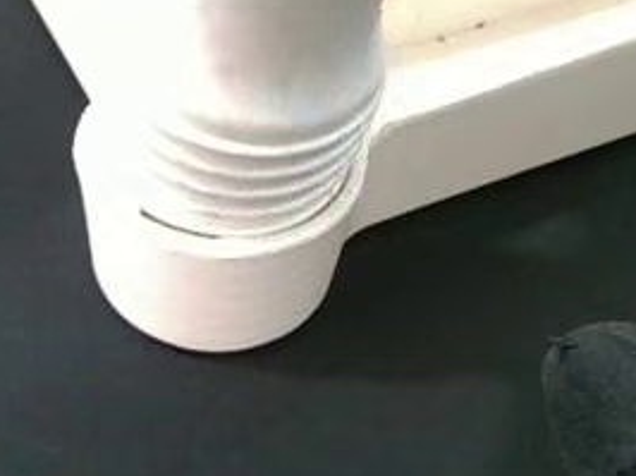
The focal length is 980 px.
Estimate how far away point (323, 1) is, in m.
0.129
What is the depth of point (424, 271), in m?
0.221
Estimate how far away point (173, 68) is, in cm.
14.4
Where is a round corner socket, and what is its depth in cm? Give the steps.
Location: (206, 295)
Endpoints: (88, 218), (334, 269)
Size in the image = sqrt((334 - 88)**2 + (269 - 218)**2) = 251 px
True size ~ 4.9 cm
Depth = focal length * true size / size in the image = 980 * 4.9 / 251 = 19.1 cm
